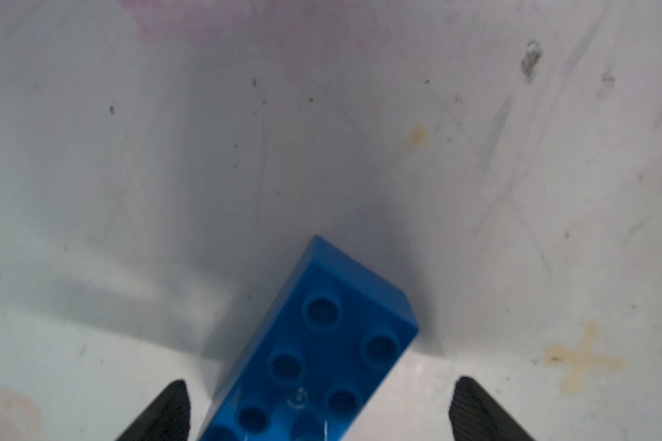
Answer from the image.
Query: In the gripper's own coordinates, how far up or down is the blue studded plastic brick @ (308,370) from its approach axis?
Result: 0.3 in up
